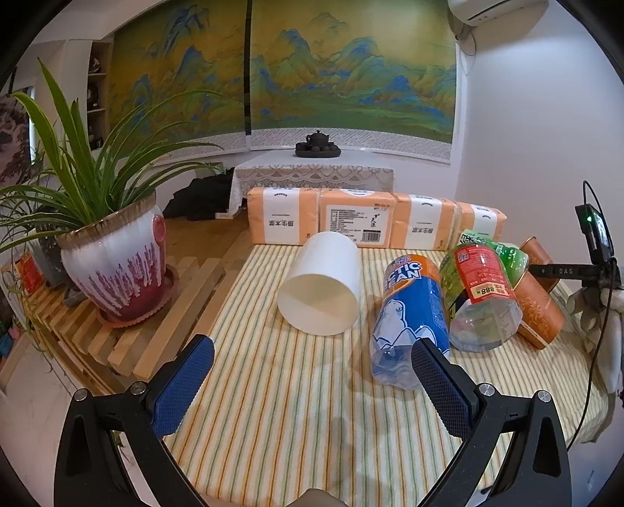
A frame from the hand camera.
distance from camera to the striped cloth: 182 millimeters
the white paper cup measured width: 71 millimeters
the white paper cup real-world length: 109 millimeters
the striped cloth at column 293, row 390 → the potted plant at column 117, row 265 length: 221 millimeters
